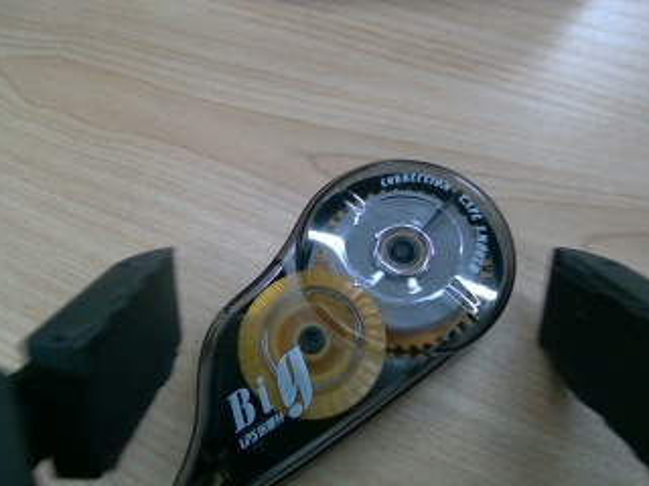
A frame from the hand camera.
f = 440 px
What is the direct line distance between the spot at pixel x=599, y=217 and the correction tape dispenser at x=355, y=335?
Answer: about 3.0 inches
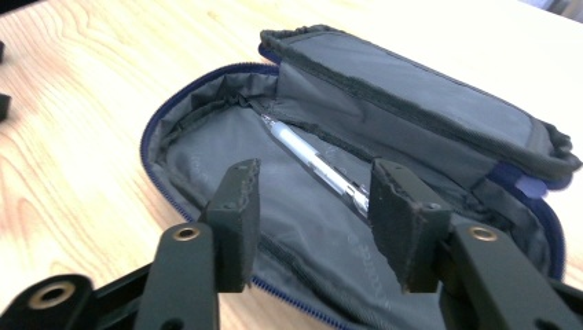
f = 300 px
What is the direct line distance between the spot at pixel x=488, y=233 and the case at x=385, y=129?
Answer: about 5.1 inches
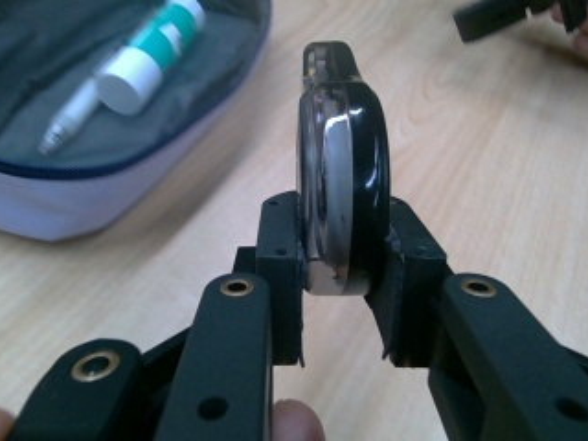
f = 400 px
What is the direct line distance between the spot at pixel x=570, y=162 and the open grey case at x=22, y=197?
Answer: about 11.6 inches
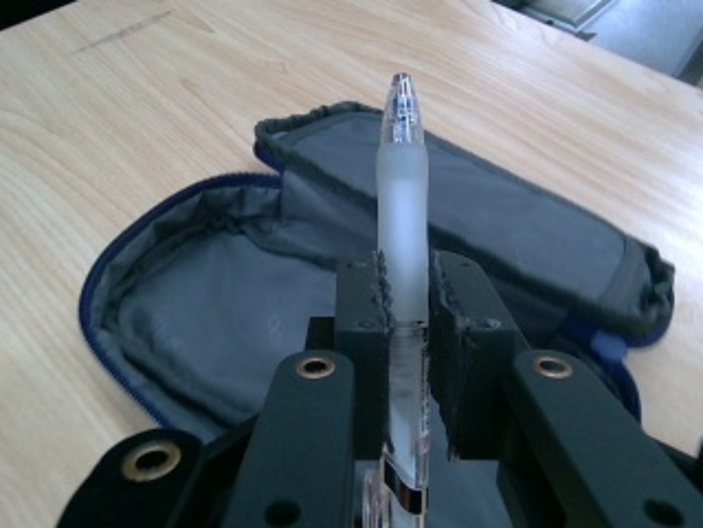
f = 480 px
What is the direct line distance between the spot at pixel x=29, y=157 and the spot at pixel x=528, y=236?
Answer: about 12.0 inches
